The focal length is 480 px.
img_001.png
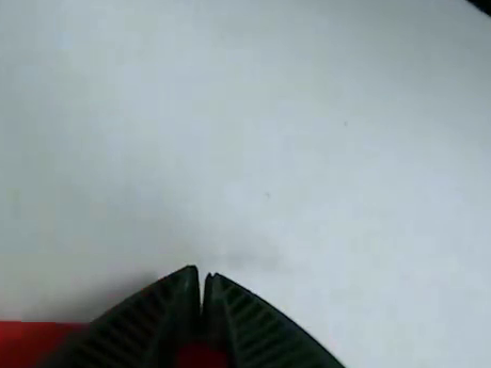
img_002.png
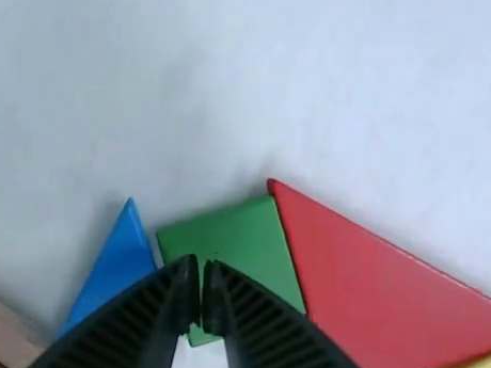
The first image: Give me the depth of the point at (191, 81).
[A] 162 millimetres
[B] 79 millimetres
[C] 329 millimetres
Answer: A
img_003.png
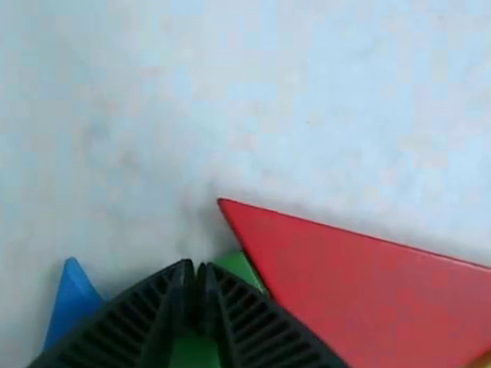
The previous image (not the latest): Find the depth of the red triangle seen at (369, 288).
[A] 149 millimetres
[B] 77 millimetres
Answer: A
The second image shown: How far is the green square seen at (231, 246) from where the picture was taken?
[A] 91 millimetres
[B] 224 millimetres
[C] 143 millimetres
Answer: C
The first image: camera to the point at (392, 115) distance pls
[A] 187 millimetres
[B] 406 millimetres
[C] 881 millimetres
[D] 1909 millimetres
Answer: A
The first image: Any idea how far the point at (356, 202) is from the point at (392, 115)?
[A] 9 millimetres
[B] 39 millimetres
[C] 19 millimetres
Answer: B
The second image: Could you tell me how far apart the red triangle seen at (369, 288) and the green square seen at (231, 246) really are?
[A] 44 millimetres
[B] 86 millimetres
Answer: A
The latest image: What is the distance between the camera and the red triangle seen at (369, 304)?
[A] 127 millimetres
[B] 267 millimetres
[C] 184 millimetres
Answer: A
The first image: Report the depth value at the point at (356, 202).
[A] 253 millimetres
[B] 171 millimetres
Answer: B
